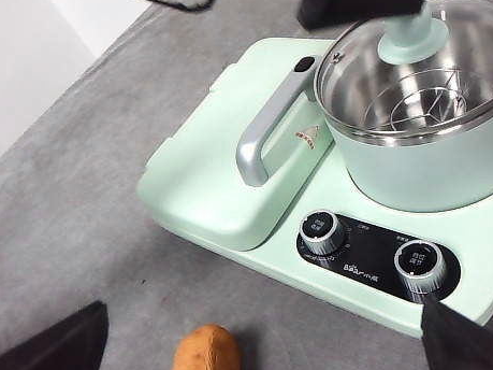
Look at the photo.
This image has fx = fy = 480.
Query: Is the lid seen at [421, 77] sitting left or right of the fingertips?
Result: Right.
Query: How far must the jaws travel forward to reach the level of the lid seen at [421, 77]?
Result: 0.289 m.
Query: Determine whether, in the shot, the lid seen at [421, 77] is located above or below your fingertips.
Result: Above.
